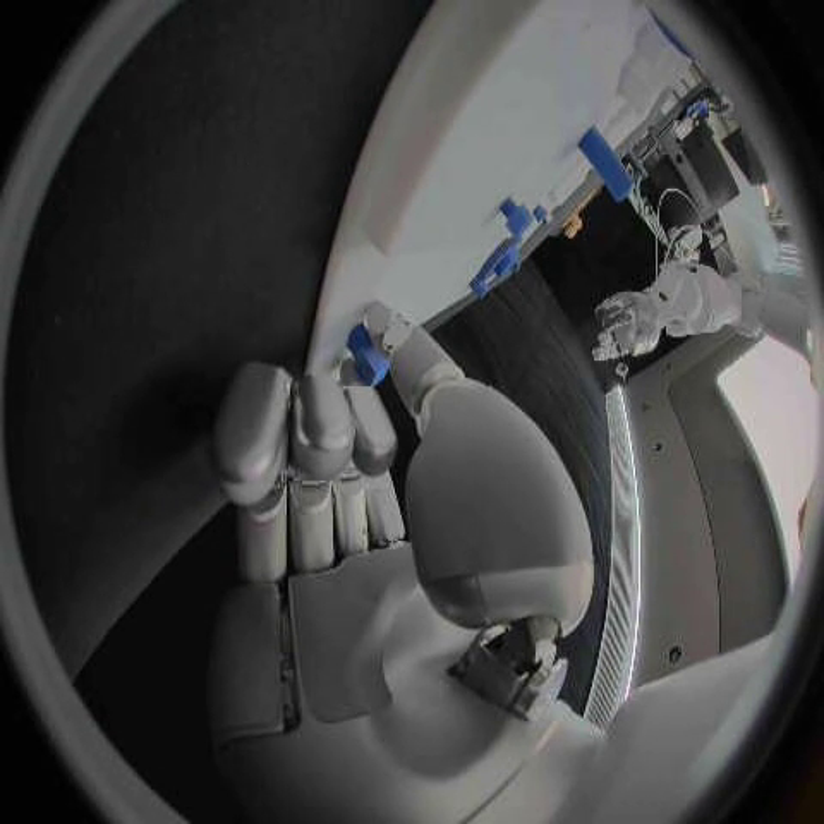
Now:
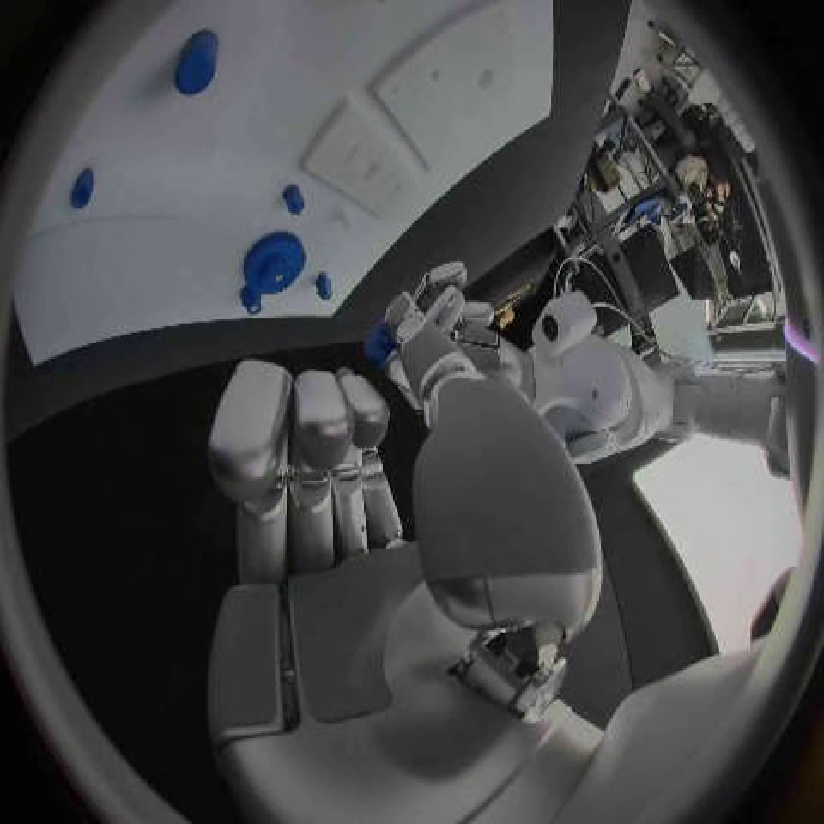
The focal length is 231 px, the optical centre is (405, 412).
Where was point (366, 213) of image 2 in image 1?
[550, 206]
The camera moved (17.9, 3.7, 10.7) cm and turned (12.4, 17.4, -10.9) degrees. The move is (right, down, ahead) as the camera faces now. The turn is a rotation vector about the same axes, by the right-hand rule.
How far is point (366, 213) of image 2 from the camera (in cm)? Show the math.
In image 1: (550, 206)
Lens distortion: too large to triangulate
Estimated depth: about 20.0 cm
